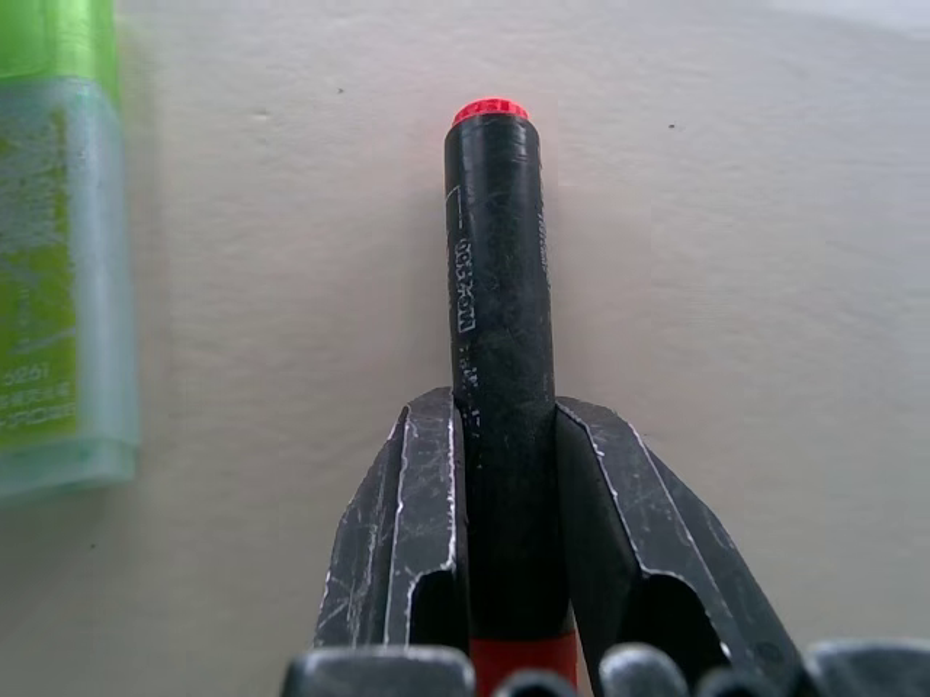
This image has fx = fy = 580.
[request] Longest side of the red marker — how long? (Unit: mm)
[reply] About 89 millimetres.
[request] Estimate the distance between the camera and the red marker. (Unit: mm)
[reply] Estimated at 91 millimetres.
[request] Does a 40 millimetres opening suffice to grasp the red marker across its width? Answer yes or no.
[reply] yes
